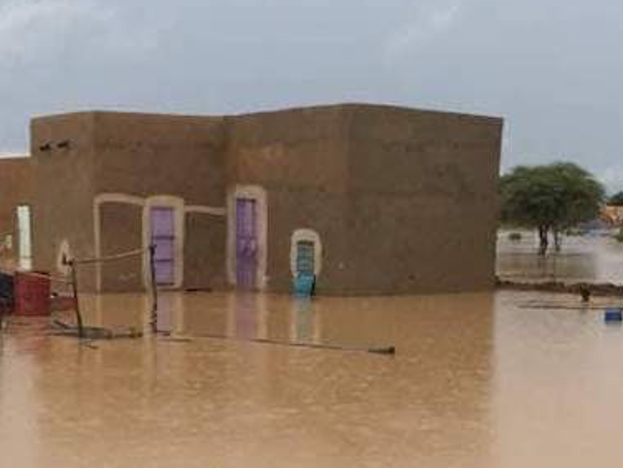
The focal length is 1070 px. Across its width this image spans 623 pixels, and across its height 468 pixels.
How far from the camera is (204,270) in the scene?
24.8m

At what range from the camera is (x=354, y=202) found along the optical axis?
23.3 m

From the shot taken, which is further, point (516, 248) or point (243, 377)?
point (516, 248)

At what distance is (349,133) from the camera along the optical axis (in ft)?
76.0

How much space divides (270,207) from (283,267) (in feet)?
4.64

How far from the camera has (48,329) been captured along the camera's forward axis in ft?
50.9

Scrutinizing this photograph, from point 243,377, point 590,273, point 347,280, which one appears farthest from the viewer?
point 590,273

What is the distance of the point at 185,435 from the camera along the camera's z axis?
8261mm

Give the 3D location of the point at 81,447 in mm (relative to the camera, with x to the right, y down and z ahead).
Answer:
(-1701, 1580, 7781)

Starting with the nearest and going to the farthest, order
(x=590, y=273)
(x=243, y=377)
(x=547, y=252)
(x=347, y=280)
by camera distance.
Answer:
(x=243, y=377) < (x=347, y=280) < (x=590, y=273) < (x=547, y=252)

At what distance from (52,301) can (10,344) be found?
3913 mm

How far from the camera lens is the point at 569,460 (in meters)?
7.74

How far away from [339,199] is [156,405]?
14.0 m

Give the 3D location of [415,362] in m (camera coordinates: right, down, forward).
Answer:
(1.23, 1.52, 12.68)

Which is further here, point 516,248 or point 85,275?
point 516,248

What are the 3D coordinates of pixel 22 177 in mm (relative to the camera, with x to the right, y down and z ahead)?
(-9865, -1923, 35864)

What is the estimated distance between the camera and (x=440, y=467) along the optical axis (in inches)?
294

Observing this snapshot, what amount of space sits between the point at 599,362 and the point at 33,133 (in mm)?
17190

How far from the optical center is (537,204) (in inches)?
2178

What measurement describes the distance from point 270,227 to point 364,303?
148 inches

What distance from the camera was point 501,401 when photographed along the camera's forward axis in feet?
33.3

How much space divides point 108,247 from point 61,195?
2.16 m

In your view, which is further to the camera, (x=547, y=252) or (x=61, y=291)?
(x=547, y=252)
